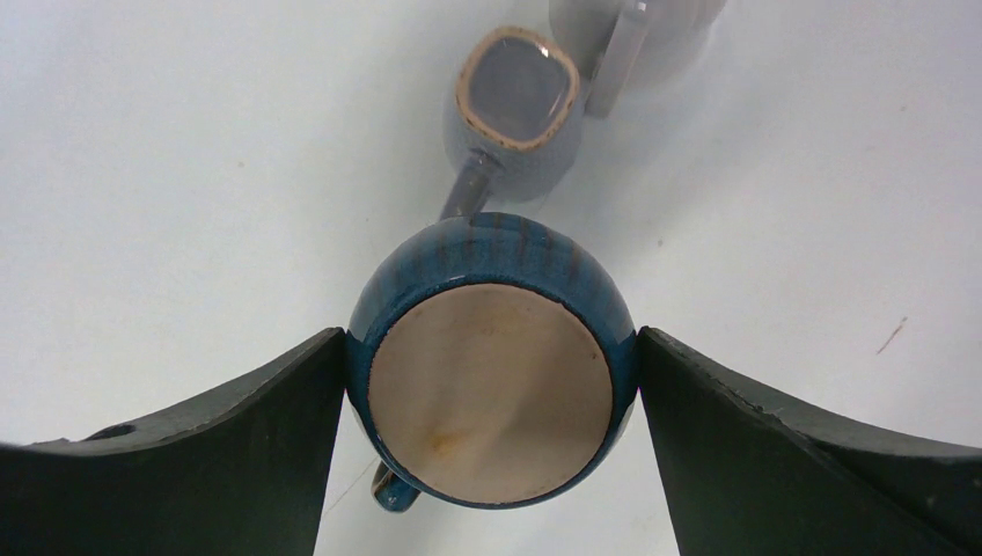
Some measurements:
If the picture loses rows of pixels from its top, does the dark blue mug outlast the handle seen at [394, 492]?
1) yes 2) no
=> 2
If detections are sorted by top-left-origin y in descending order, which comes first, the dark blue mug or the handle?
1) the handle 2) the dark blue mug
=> 1
